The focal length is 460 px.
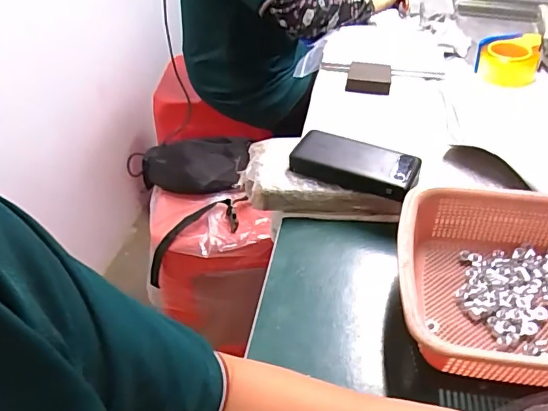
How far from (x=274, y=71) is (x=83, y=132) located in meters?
0.678

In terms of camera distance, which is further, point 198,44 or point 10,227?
point 198,44

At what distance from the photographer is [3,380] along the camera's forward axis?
18.3cm

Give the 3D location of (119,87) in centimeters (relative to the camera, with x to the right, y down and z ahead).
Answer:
(-40.2, -31.4, 134.3)

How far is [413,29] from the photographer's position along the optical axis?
965 mm

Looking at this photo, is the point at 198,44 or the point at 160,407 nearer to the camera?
the point at 160,407

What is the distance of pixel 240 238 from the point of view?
0.899m

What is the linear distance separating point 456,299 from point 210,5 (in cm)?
81.6

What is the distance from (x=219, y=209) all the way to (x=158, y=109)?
0.493m

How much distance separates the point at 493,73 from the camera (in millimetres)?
801

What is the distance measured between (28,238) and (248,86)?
0.981m

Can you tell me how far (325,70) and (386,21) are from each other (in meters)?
0.260

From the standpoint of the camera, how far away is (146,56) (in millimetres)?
1200

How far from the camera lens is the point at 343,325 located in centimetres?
46.2

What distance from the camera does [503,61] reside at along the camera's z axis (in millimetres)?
787

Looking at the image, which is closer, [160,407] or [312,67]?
[160,407]

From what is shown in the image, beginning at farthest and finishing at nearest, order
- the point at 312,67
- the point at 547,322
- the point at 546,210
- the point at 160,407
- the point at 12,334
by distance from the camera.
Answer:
1. the point at 312,67
2. the point at 546,210
3. the point at 547,322
4. the point at 160,407
5. the point at 12,334

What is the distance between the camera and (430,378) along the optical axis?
418mm

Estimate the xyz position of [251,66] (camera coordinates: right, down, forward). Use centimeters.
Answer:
(-4.7, -32.2, 111.1)

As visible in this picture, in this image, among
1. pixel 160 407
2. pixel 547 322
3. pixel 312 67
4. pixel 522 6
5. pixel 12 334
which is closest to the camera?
pixel 12 334

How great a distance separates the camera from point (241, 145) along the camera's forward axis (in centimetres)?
103.1

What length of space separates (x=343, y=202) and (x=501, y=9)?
0.787m

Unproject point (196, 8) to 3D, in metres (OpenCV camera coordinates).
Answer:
(-0.156, -0.415, 1.031)
